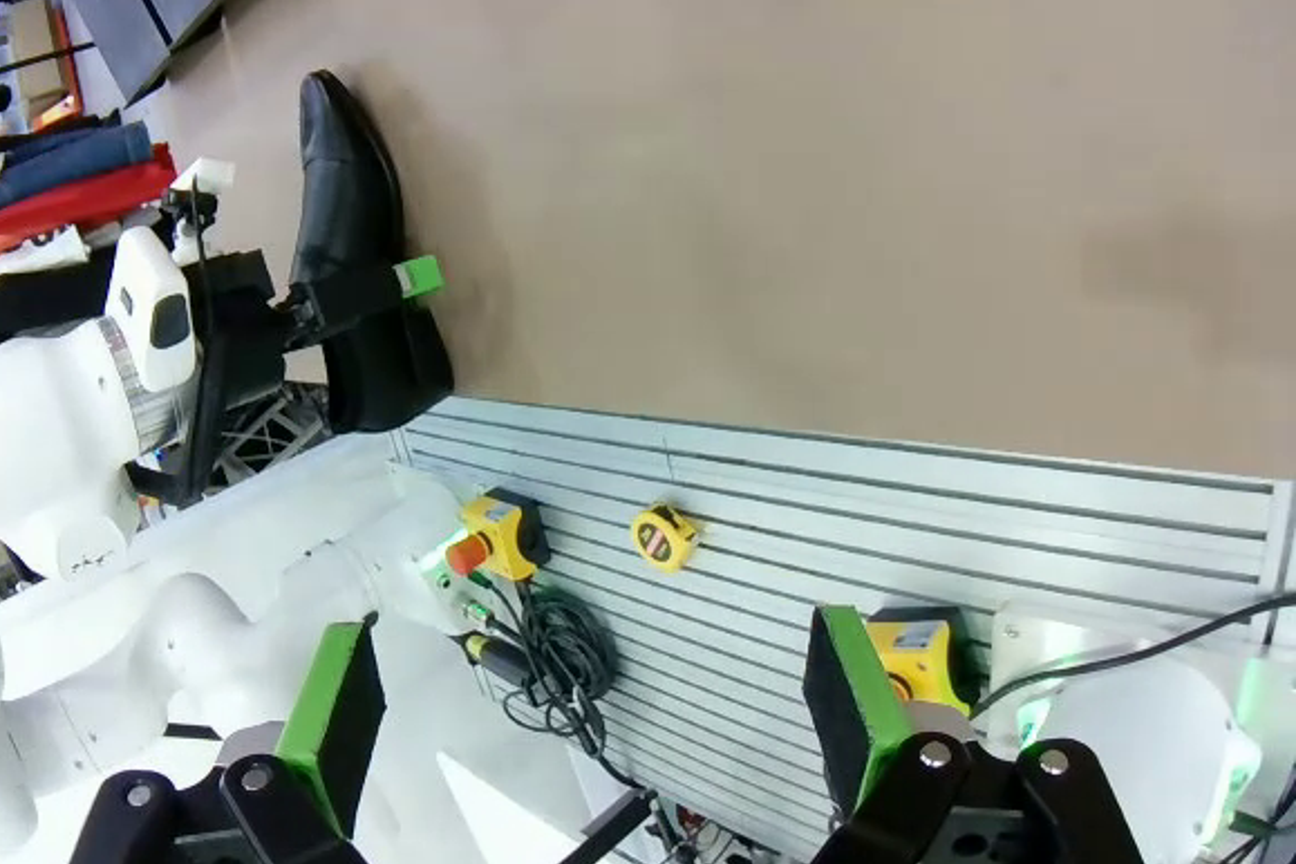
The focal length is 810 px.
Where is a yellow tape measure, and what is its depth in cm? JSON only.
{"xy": [661, 531], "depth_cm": 70.7}
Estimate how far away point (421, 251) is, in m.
0.585
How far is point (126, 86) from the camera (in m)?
0.769
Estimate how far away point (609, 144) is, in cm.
41.4
